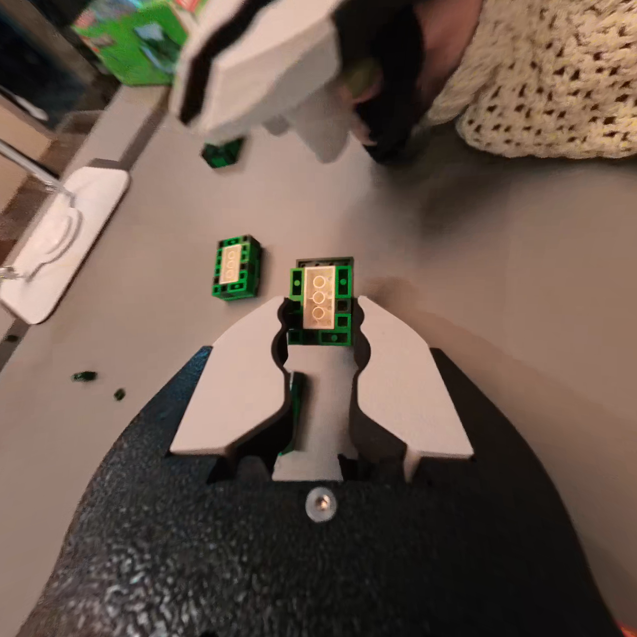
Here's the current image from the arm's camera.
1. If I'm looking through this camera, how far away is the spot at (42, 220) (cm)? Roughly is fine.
Looks like 41 cm.
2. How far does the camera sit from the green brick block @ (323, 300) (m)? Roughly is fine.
The depth is 0.13 m.
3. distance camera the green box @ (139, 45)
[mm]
Somewhere near 349 mm.
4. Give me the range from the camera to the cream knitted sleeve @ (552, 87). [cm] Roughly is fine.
That's 13 cm.
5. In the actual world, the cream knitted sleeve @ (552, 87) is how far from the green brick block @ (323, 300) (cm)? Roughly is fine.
Around 15 cm, point to point.
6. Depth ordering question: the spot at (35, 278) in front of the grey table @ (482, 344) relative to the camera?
No
